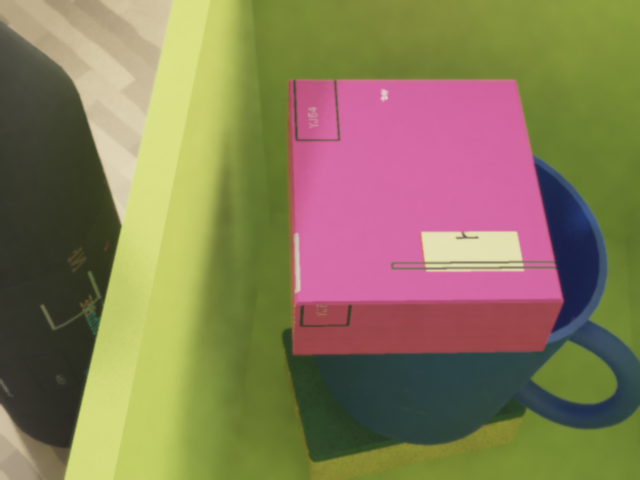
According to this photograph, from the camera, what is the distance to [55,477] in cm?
45.9

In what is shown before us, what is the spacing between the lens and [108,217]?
36.4 cm

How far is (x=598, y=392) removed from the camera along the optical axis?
475 millimetres

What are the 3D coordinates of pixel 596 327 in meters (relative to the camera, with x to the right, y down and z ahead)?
(0.097, 0.031, 0.365)

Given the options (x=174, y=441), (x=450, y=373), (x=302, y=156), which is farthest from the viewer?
(x=450, y=373)

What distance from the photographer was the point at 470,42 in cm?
40.5

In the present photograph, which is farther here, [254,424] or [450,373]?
[254,424]

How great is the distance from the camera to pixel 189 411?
329mm

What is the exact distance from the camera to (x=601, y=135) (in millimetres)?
447

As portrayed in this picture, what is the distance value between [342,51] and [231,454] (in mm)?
178

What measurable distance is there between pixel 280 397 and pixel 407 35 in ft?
0.574

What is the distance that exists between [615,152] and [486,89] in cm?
13.0

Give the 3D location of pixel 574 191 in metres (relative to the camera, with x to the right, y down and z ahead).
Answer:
(0.093, -0.018, 0.381)

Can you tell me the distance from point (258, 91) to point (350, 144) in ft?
0.389

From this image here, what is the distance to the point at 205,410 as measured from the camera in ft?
1.191

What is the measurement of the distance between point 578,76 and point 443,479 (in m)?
0.182

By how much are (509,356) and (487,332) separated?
0.037m

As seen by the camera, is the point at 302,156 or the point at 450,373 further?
the point at 450,373

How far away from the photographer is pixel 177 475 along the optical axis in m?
0.317

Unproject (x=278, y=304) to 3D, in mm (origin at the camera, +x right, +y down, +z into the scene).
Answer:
(-20, 31, 499)

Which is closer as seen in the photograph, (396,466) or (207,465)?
(207,465)

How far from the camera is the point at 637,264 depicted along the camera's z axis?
0.490m

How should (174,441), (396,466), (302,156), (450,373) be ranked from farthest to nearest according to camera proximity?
(396,466), (450,373), (302,156), (174,441)
